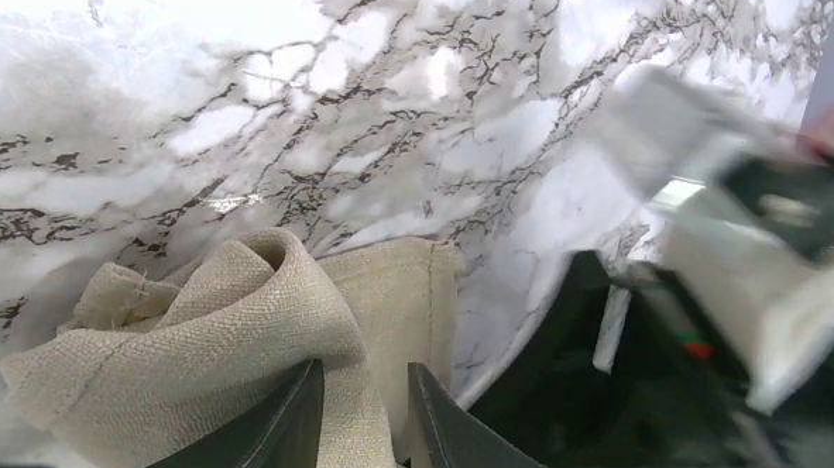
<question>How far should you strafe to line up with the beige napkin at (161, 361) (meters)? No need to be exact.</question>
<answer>0.04 m to the left</answer>
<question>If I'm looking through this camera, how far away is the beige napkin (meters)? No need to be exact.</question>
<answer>0.12 m</answer>
